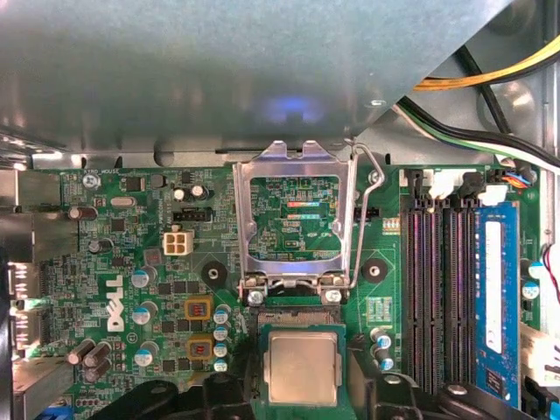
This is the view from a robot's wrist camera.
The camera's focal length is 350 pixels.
The distance from the camera to point x=24, y=241 comes out to 13 centimetres.
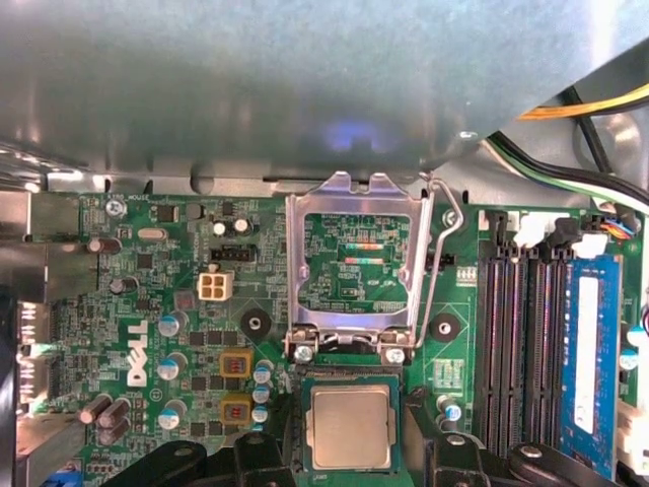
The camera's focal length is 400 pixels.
The distance from the camera to point x=94, y=261 comes out to 15 centimetres.
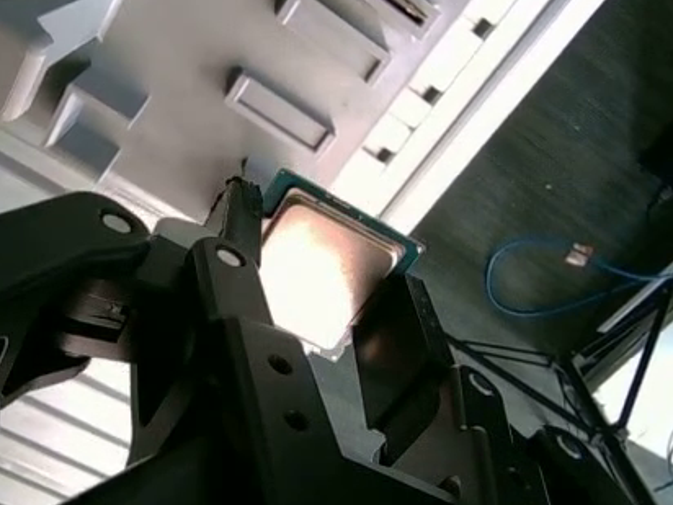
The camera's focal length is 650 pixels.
The distance from the camera to point x=335, y=478 comes out to 8 centimetres.
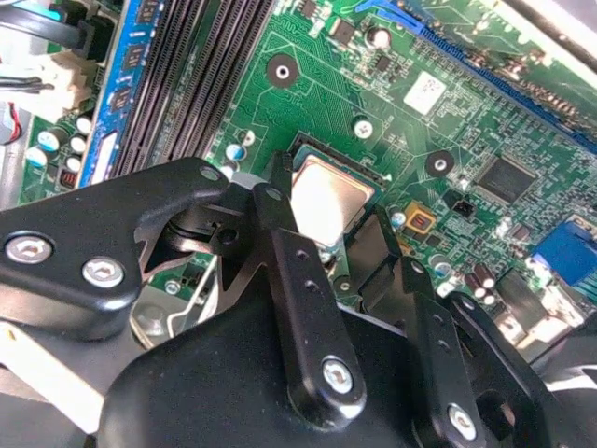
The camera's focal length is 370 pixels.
The distance from the camera to point x=374, y=59 comes out to 13 centimetres.
